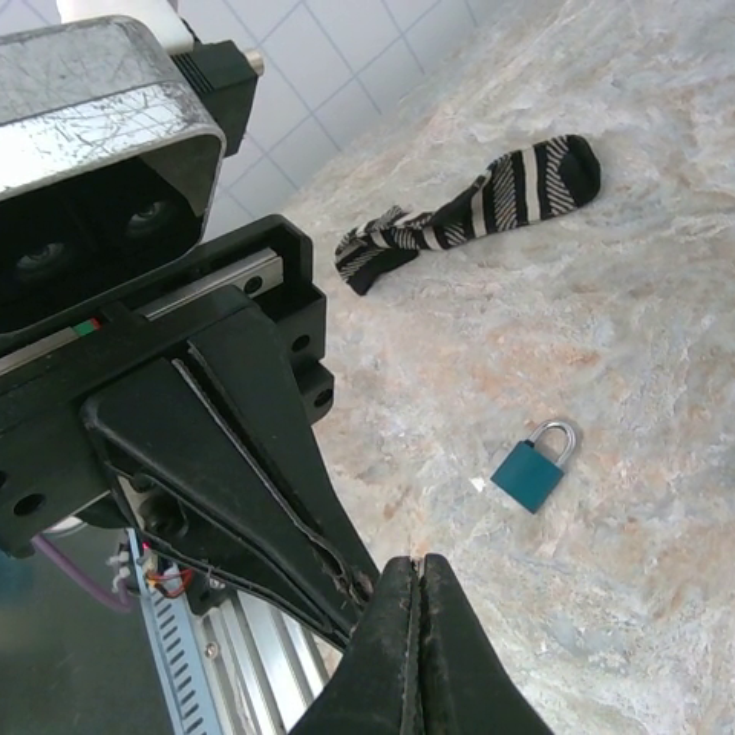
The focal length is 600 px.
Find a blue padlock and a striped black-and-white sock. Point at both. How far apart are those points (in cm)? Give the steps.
Blue padlock: at (527, 475), depth ≈ 39.5 cm
Striped black-and-white sock: at (541, 182), depth ≈ 50.6 cm
Offset in the image plane ≈ 23.0 cm
Depth offset = 50.6 - 39.5 = 11.1 cm
Distance = √(offset in the image plane² + depth offset²) = √(23.0² + 11.1²) = 25.5 cm
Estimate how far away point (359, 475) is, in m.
0.473
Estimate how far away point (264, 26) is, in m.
0.612
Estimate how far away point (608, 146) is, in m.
0.500
